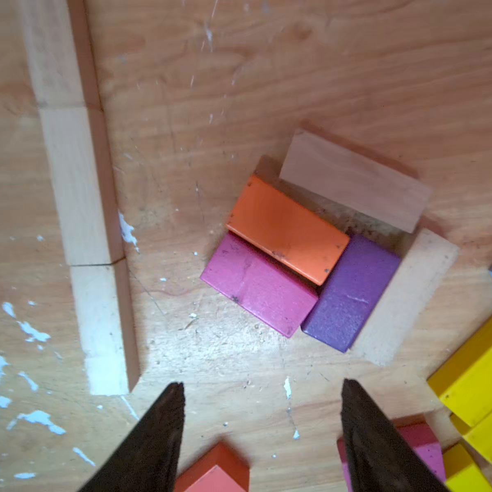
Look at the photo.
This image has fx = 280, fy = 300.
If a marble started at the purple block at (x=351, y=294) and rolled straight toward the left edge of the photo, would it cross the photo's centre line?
yes
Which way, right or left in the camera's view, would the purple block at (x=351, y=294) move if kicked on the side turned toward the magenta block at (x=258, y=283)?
right
